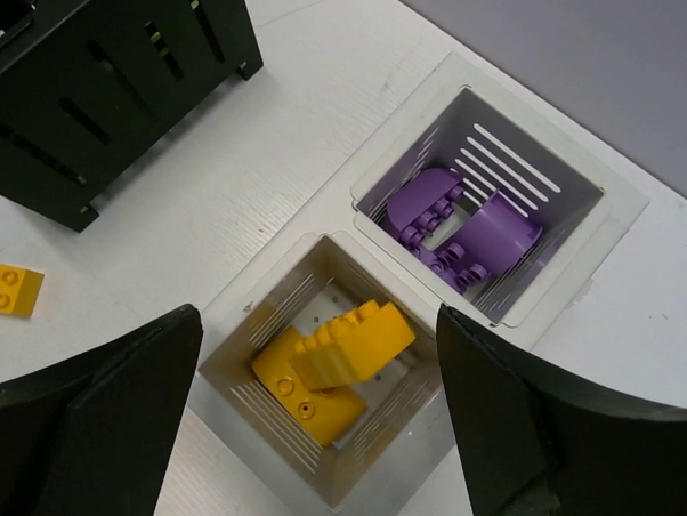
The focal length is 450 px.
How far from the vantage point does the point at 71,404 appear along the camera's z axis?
0.077 metres

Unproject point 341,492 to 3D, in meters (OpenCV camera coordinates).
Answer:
(-0.001, 0.089, 0.167)

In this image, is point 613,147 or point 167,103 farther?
point 613,147

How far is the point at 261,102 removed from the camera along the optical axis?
344 mm

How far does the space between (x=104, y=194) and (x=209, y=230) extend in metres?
0.086

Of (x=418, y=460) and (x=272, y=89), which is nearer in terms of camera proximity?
(x=418, y=460)

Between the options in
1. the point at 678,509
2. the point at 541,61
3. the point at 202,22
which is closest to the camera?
the point at 678,509

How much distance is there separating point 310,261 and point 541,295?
0.096 meters

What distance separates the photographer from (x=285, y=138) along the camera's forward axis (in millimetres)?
336

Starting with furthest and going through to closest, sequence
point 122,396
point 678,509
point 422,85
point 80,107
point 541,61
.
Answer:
point 541,61 > point 80,107 > point 422,85 > point 122,396 > point 678,509

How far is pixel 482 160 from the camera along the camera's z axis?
0.755 ft

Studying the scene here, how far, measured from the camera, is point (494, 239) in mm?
228

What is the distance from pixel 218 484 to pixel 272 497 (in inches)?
1.40

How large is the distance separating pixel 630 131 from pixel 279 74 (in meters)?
0.257

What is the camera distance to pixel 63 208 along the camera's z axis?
293 millimetres

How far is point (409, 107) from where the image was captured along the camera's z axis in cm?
19.6

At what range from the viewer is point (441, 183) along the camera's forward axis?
25.4 centimetres

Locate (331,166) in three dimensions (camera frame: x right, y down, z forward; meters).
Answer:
(-0.009, -0.067, 0.331)

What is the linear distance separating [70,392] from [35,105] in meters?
0.214

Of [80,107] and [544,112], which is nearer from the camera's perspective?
[80,107]

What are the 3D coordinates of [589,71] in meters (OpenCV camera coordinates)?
(0.162, -0.123, 0.296)

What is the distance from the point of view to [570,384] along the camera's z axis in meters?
0.085

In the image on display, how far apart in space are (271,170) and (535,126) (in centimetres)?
19.4
